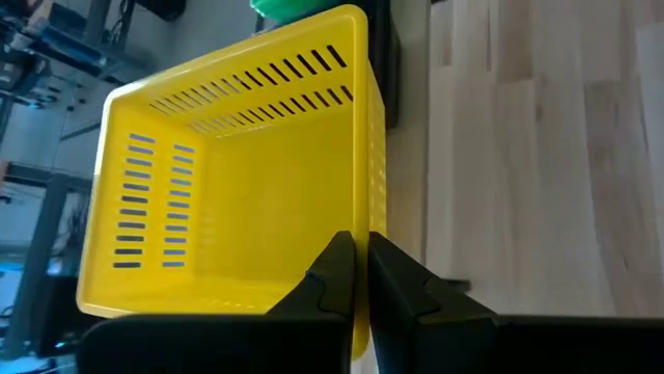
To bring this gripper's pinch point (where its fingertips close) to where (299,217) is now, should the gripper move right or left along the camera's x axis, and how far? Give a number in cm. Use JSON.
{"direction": "left", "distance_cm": 3.0}

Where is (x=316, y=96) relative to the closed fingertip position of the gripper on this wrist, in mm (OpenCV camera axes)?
(-19, -68, 67)

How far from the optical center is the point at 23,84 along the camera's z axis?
3369mm

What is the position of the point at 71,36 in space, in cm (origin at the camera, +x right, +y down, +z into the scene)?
(-242.4, -140.5, 305.5)

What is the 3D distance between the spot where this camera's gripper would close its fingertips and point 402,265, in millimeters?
31

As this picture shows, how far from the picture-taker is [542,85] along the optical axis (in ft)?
1.22

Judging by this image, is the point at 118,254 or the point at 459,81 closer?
the point at 118,254

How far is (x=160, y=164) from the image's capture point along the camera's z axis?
20.6 centimetres

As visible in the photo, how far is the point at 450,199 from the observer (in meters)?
0.40

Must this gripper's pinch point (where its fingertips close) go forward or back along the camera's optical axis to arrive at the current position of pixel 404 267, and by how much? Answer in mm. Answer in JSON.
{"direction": "back", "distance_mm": 31}

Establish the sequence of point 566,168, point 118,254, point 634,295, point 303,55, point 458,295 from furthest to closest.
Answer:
point 566,168 → point 634,295 → point 118,254 → point 303,55 → point 458,295

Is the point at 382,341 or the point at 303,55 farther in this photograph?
the point at 303,55

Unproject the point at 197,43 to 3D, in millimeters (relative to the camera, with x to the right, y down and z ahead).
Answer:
(-1146, -1227, 2792)

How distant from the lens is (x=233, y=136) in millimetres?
219

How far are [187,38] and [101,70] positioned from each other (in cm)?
121.2

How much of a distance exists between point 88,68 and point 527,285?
428.2 cm

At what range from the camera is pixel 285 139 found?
0.658ft

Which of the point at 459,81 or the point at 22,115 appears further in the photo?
the point at 22,115

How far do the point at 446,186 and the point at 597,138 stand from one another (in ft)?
0.51

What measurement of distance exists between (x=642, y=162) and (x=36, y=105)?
4.78 meters

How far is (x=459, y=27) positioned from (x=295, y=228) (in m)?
0.40

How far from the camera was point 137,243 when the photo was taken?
19.0 centimetres

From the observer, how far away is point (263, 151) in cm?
20.6

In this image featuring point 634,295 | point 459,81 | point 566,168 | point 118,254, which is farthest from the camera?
point 459,81

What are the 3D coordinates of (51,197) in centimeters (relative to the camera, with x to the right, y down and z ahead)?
(-214.6, 6.1, 251.7)

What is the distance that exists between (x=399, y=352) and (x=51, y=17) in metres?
4.19

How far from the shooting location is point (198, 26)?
2.85m
